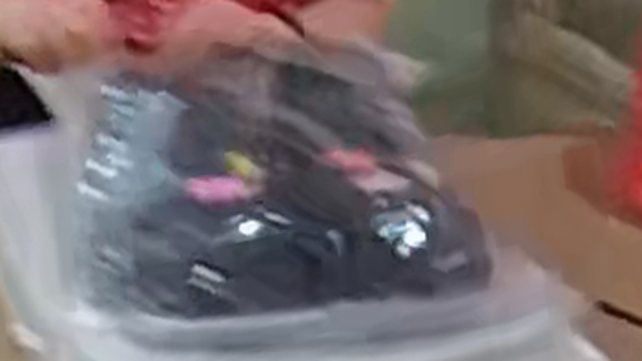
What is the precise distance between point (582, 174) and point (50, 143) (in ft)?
1.338

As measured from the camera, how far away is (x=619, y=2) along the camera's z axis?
4.701ft

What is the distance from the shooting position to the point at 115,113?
0.888 m

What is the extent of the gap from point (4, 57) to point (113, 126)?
0.526 feet

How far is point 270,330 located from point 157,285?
69 millimetres

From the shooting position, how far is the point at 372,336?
780mm

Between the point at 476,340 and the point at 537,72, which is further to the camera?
the point at 537,72

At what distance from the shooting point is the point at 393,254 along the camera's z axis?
825mm

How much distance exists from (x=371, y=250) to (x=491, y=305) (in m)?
0.077

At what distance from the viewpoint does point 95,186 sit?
87.8cm

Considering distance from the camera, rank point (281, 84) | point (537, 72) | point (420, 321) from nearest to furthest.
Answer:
1. point (420, 321)
2. point (281, 84)
3. point (537, 72)

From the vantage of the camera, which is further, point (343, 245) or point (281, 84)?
point (281, 84)

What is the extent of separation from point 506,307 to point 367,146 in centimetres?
13.7

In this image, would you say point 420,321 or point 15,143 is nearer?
point 420,321

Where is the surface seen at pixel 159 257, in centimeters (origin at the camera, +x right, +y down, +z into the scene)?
(-9.1, 4.4, 79.2)

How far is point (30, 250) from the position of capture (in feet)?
2.848

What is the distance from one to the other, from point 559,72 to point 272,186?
613 mm

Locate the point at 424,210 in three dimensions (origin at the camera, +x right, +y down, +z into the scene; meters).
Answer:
(0.061, 0.018, 0.832)

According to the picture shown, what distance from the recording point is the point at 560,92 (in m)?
1.389

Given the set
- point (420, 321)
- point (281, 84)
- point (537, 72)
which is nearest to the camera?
point (420, 321)

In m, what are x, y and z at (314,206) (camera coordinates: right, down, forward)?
(-0.004, 0.016, 0.832)

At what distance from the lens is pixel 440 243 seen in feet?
2.727

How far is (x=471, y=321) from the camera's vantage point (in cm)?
79.9
